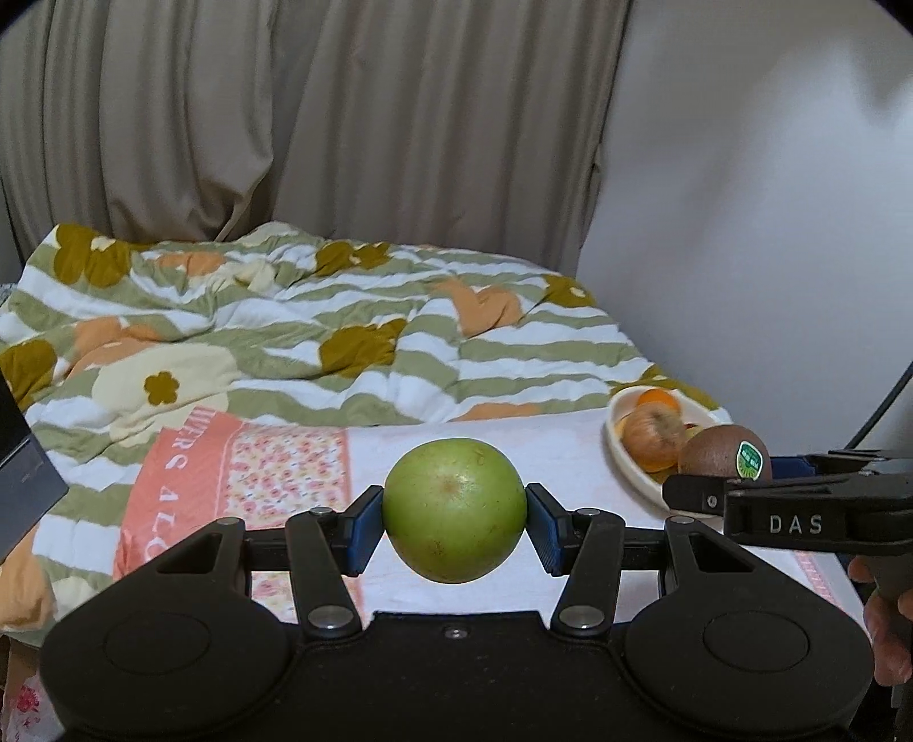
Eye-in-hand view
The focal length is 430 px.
- the green round fruit @ (455,498) breadth (mm): 46
- nearer the camera, the kiwi @ (714,452) or the green round fruit @ (455,498): green round fruit
